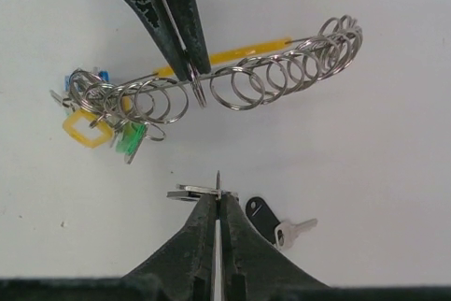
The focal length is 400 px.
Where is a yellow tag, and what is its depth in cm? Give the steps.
Position in the image: (104, 138)
Edges: (69, 116), (104, 141)
Apparent span = sqrt((104 - 69)^2 + (141 - 116)^2) = 43 px
Physical span: about 3.0 cm
Depth = focal length * physical span / apparent span = 400 * 3.0 / 43 = 27.9 cm
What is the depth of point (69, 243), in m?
0.275
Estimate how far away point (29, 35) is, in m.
0.264
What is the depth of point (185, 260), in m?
0.086
